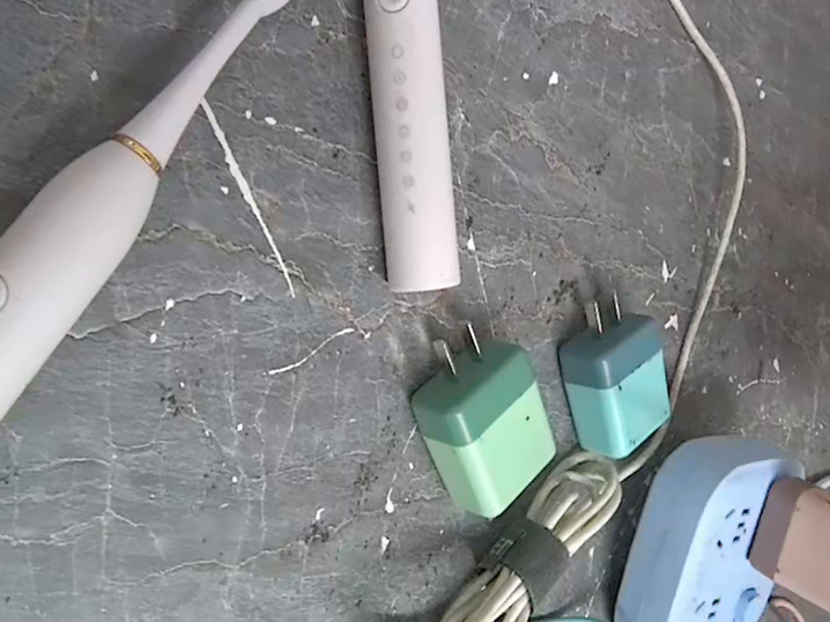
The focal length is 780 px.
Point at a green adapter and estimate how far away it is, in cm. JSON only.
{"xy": [482, 417], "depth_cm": 26.3}
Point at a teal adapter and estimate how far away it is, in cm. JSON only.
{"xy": [614, 364], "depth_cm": 31.0}
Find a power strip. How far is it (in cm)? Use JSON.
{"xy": [690, 591], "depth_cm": 34.2}
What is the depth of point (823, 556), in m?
0.34
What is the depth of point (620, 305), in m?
0.35
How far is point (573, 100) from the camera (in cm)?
32.8
